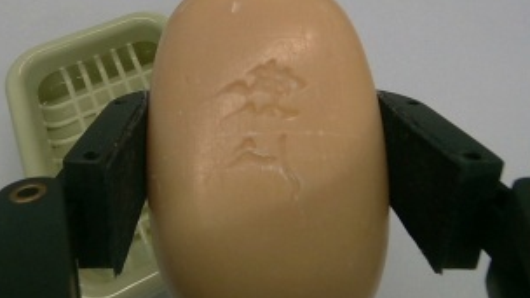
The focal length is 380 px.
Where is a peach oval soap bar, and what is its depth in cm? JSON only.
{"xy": [269, 180], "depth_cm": 7.4}
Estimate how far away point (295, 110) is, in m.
0.08
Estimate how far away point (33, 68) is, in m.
0.18
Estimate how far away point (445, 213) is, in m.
0.07
